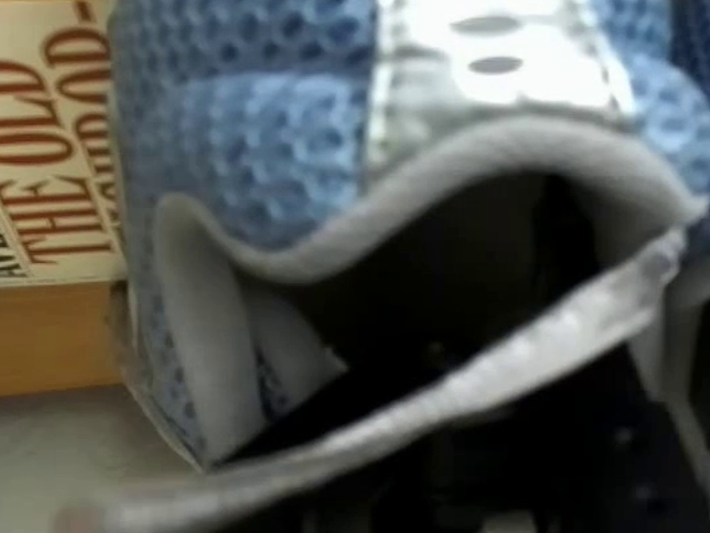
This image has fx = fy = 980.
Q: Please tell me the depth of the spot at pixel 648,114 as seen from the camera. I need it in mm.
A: Depth: 93 mm.
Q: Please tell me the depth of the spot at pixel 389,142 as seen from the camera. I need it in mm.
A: Depth: 89 mm.
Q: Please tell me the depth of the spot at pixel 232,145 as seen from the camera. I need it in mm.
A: Depth: 94 mm.
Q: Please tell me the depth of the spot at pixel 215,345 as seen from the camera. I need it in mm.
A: Depth: 120 mm.
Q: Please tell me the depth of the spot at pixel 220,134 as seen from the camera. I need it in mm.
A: Depth: 95 mm.
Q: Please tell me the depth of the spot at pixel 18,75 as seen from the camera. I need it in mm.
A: Depth: 212 mm.
